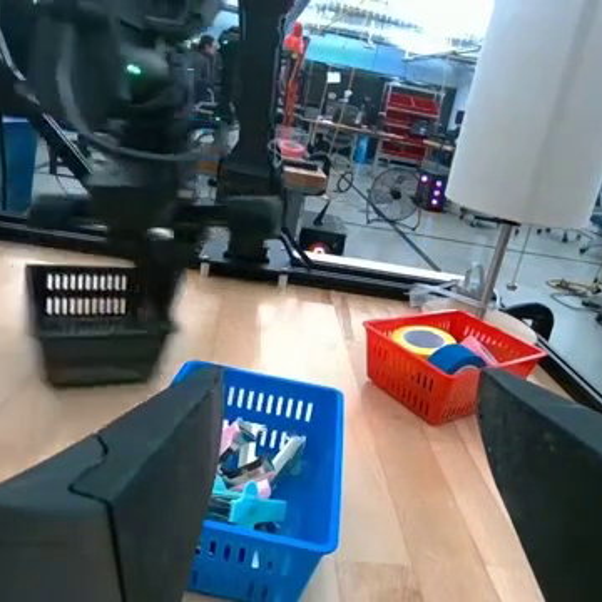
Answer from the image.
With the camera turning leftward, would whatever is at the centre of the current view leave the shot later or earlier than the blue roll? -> Later
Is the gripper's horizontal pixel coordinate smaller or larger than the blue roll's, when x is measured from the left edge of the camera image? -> Smaller
